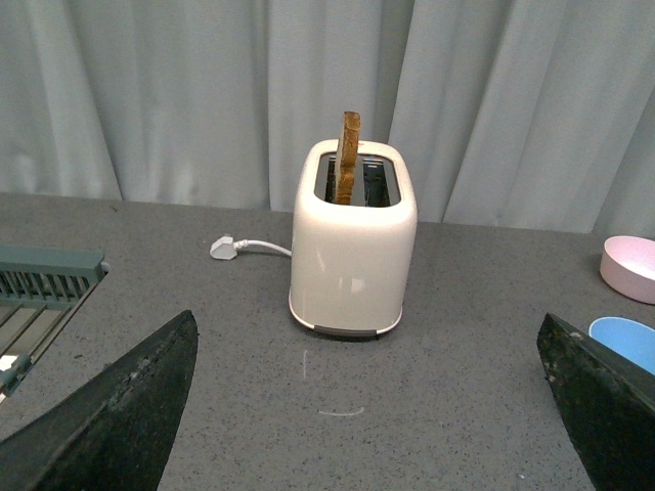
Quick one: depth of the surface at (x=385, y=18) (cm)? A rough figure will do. 56 cm.
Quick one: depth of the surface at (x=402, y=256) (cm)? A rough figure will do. 42 cm.
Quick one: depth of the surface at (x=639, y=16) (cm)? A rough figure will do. 53 cm.
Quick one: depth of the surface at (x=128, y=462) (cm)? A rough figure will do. 7 cm.
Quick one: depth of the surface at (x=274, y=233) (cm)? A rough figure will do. 67 cm.
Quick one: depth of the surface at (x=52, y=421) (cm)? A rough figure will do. 6 cm.
